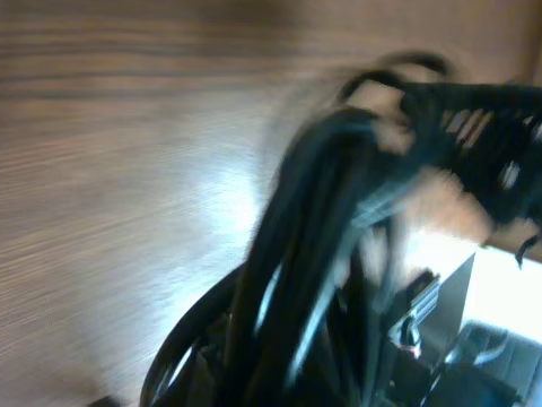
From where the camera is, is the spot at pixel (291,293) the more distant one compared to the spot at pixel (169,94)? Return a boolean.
False
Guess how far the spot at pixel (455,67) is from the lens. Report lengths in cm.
46.0 cm.
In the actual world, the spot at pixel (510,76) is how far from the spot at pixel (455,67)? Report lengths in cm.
23.3 cm.
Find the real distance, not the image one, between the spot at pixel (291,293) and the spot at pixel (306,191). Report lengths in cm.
2.1 cm.
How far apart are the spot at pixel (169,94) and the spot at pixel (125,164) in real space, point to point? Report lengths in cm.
4.8 cm.
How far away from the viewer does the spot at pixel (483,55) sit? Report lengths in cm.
51.3 cm.
